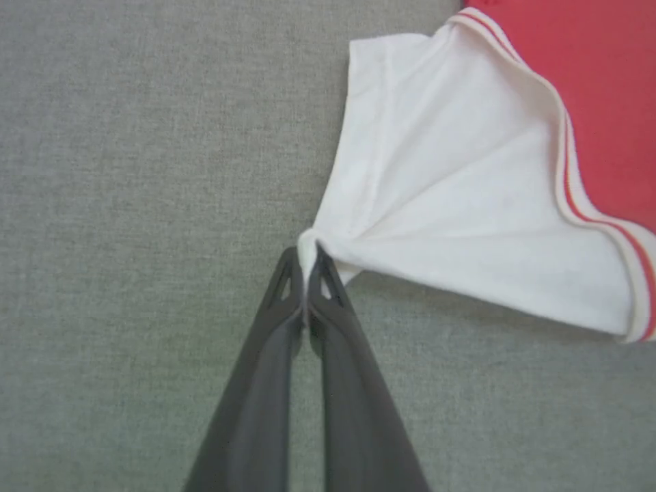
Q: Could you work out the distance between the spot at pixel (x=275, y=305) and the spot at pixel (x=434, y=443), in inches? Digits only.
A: 3.3
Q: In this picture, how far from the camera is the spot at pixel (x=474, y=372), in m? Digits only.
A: 0.128
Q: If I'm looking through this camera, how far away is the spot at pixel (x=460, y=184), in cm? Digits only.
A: 13.6
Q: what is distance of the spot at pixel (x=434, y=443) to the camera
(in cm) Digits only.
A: 12.1
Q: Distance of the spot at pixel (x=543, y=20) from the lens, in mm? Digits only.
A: 169
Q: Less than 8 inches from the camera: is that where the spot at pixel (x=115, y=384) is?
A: Yes
